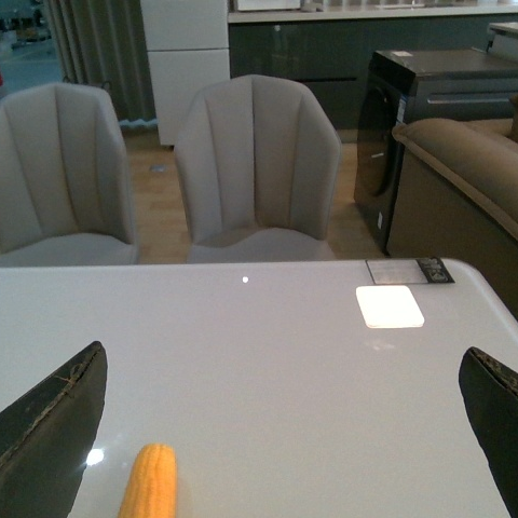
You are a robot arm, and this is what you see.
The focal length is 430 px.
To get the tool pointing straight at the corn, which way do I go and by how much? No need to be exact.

left by 4 in, then down by 11 in

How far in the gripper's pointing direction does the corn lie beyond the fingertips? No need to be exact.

5 in

